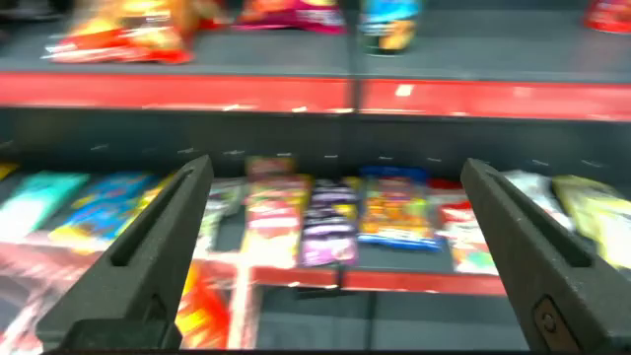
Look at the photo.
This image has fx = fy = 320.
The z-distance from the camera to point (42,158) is 86 cm.
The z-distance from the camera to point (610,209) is 76 cm.
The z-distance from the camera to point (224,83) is 39 cm.
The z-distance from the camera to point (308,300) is 103 cm.
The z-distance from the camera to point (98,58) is 42 cm.
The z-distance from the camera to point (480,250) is 67 cm.
